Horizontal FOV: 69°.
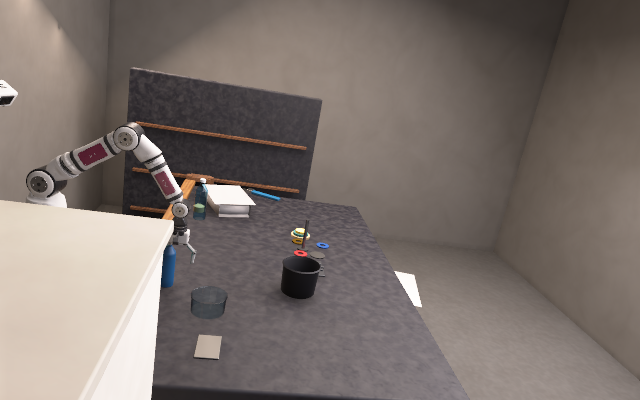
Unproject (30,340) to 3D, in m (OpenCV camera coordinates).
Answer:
(-0.368, 0.179, 0.592)

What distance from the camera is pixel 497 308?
14.046ft

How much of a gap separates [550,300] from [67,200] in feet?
15.157

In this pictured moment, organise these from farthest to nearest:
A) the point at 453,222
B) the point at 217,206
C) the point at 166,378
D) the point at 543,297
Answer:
the point at 453,222 → the point at 543,297 → the point at 217,206 → the point at 166,378

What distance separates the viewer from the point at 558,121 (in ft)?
15.951

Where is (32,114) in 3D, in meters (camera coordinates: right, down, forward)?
(-1.969, -0.586, 3.193)

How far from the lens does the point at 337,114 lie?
5.029 metres

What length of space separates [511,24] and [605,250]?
2.517 metres

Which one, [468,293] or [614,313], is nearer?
[614,313]

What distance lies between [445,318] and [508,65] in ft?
9.507

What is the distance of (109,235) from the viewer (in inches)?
36.29

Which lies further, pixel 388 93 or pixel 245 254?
pixel 388 93

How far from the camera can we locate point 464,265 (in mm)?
5161

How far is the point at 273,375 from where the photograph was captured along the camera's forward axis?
1644 millimetres

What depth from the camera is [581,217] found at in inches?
171.39

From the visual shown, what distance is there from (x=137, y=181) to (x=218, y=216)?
4.658ft

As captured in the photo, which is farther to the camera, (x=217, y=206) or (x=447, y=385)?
(x=217, y=206)

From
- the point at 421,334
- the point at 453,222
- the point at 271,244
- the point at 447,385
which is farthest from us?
the point at 453,222

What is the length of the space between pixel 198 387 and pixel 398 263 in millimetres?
3578

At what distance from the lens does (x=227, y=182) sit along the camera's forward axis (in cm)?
411.8

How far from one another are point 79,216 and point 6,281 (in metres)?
0.291

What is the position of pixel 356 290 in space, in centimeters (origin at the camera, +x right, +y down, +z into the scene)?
(18.6, 46.1, 237.6)

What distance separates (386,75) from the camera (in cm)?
496.2
